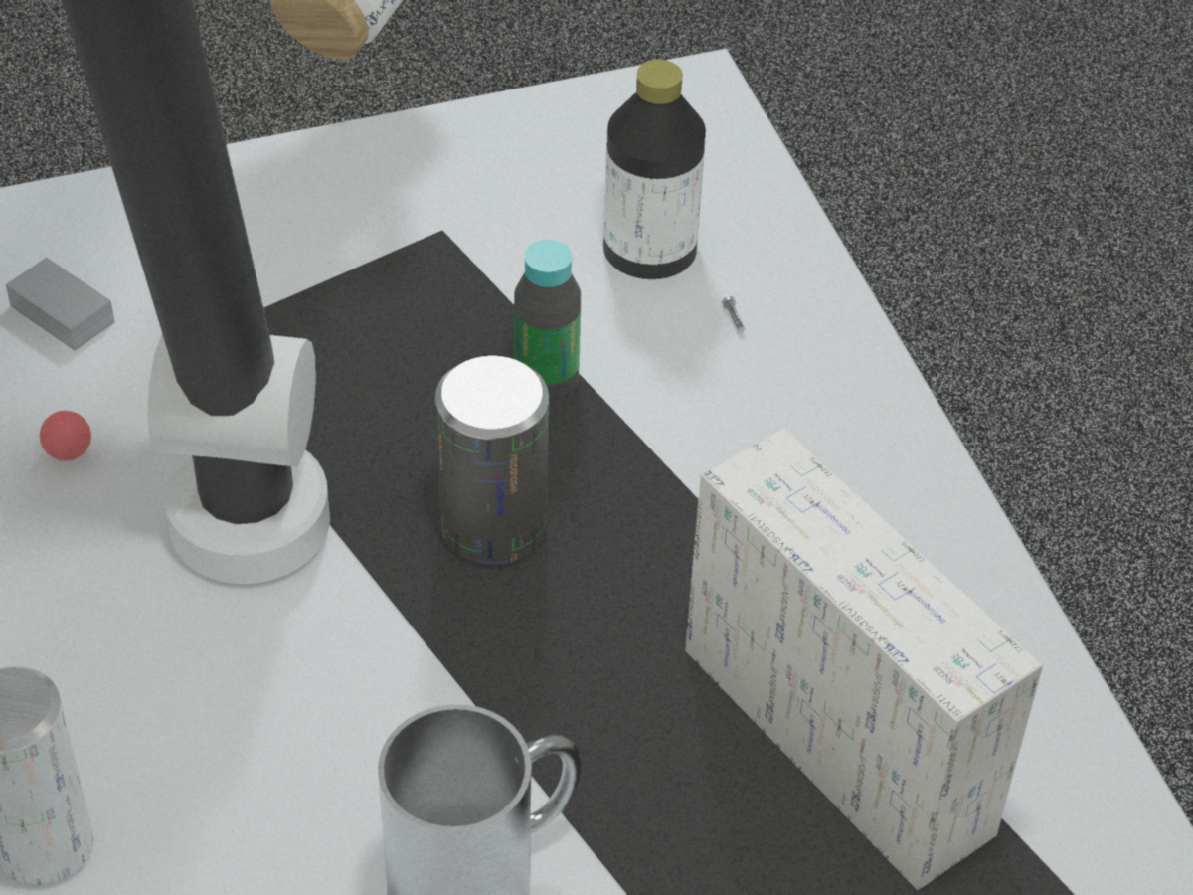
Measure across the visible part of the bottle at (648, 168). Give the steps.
True size ≈ 6.4 cm
Edge pixels: (605, 167), (701, 171)
Size in the image = √((701 - 605)² + (171 - 167)²) = 96 px
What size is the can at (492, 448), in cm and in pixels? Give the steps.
True size ≈ 13.2 cm
Edge pixels: (492, 356), (492, 564)
Size in the image = 564 - 356 = 208 px
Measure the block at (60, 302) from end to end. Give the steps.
True size ≈ 6.9 cm
Edge pixels: (20, 275), (101, 331)
Size in the image = √((101 - 20)² + (331 - 275)²) = 98 px
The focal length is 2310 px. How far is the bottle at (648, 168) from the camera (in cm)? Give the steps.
Distance = focal length · true size / size in the image = 2310 · 6.4 / 96 = 154.0 cm
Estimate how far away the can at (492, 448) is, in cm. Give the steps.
Distance = focal length · true size / size in the image = 2310 · 13.2 / 208 = 146.6 cm
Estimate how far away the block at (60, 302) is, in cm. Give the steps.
Distance = focal length · true size / size in the image = 2310 · 6.9 / 98 = 162.6 cm
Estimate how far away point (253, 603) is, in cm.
139.2
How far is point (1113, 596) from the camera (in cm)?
236.7
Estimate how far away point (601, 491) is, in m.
1.457
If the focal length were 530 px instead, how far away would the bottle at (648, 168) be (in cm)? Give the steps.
Distance = focal length · true size / size in the image = 530 · 6.4 / 96 = 35.3 cm
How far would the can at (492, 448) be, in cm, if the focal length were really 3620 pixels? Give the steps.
Distance = focal length · true size / size in the image = 3620 · 13.2 / 208 = 229.7 cm
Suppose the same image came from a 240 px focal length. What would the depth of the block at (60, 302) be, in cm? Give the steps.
Distance = focal length · true size / size in the image = 240 · 6.9 / 98 = 16.9 cm
